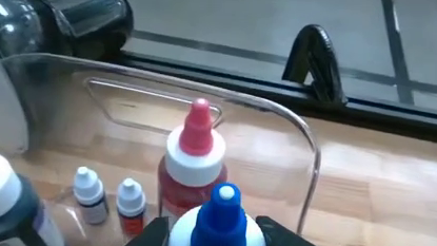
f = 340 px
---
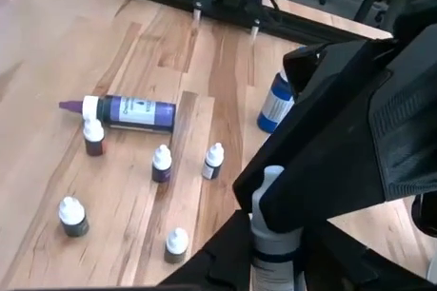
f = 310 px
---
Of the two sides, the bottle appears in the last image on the left.
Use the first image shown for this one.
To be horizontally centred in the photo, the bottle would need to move right.
